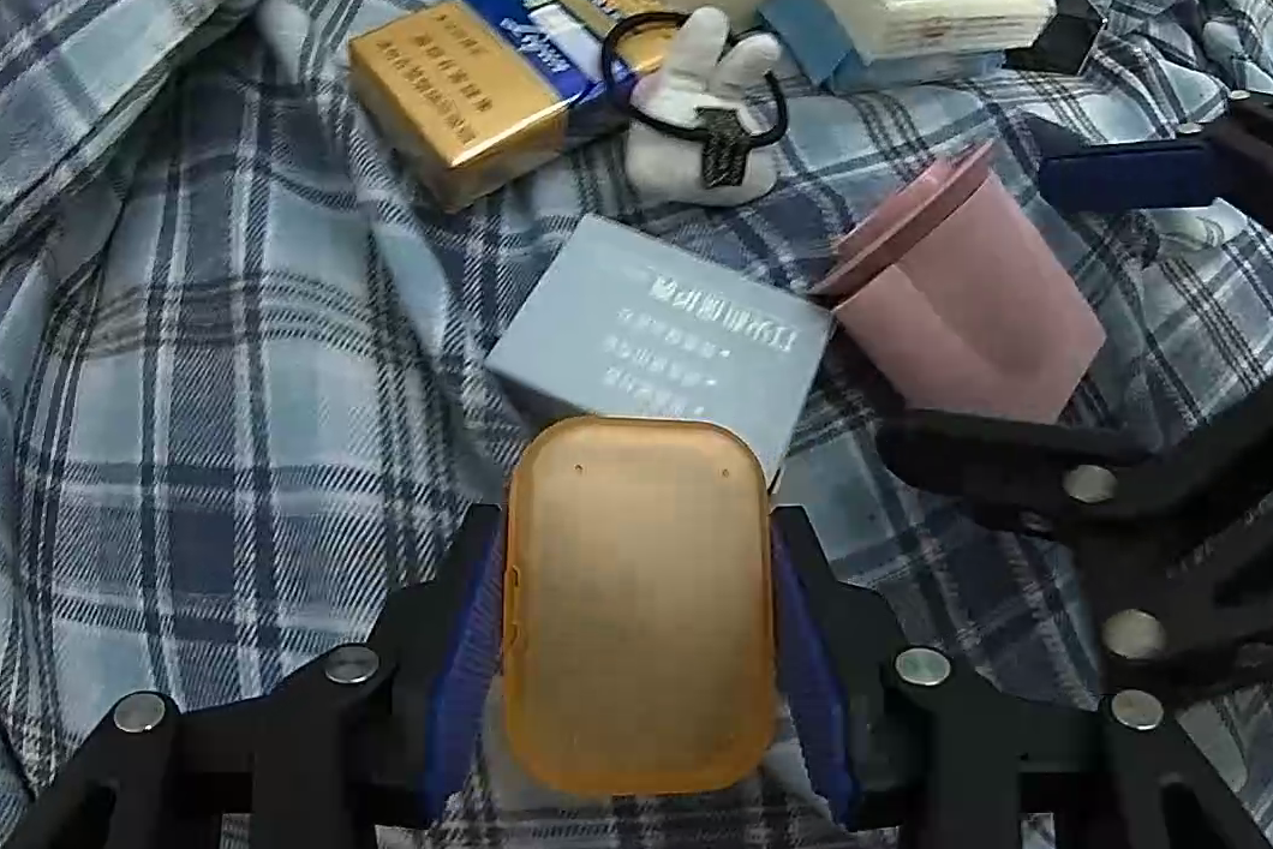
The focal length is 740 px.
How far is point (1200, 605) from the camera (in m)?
0.07
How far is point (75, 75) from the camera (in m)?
0.12
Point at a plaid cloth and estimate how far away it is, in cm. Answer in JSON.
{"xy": [155, 364], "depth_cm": 13.8}
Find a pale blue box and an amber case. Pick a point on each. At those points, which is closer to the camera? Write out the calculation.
Pale blue box: pixel (662, 334), depth ≈ 15.4 cm
Amber case: pixel (639, 604), depth ≈ 10.2 cm
Compare the depths: 10.2 < 15.4
Answer: amber case
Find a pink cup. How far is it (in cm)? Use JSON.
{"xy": [968, 305], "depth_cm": 14.5}
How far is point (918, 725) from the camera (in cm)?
6.7
